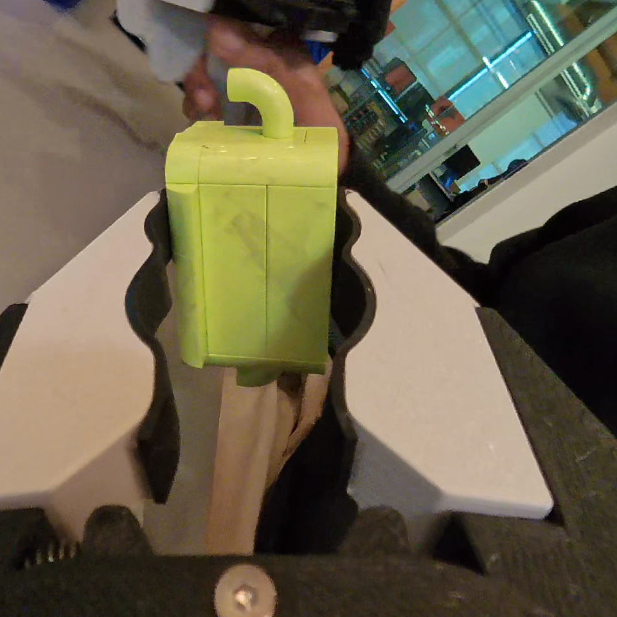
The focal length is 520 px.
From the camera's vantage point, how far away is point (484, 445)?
75mm

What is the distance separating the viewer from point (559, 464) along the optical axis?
0.243 ft

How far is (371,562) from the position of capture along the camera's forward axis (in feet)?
0.19

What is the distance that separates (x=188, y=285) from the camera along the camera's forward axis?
0.13 m

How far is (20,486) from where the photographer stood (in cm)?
6.3
